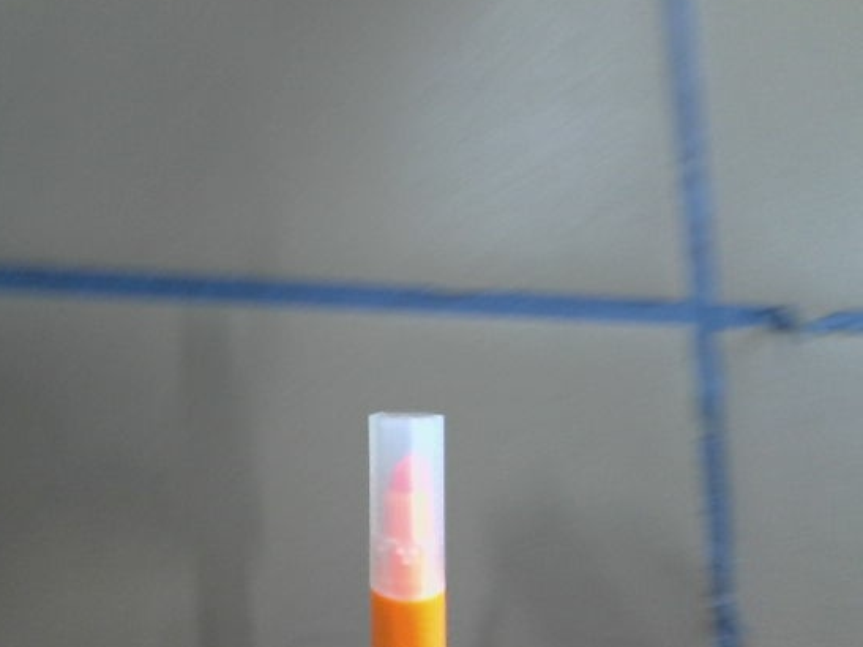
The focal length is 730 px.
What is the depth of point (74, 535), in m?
0.239
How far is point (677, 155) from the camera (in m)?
0.305
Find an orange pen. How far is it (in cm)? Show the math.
Position in the image: (406, 441)
Edges: (371, 561), (444, 560)
Size in the image = √((444 − 371)² + (561 − 560)²) = 73 px
Actual size ≈ 1.5 cm
Depth = focal length × actual size / size in the image = 730 × 1.5 / 73 = 15.0 cm
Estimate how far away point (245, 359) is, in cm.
26.1
